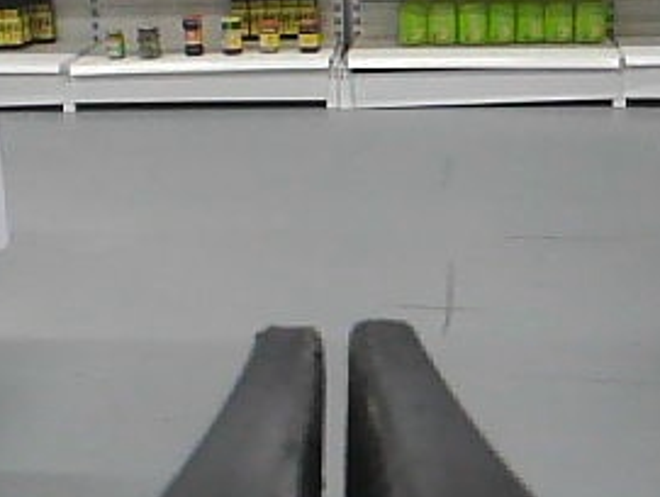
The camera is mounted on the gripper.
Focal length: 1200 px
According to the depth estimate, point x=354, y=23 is 4.06 meters from the camera.
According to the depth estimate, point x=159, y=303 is 2.52 meters from the camera.
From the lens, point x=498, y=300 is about 2.48 meters away.
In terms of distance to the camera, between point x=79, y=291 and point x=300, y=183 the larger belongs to point x=300, y=183.
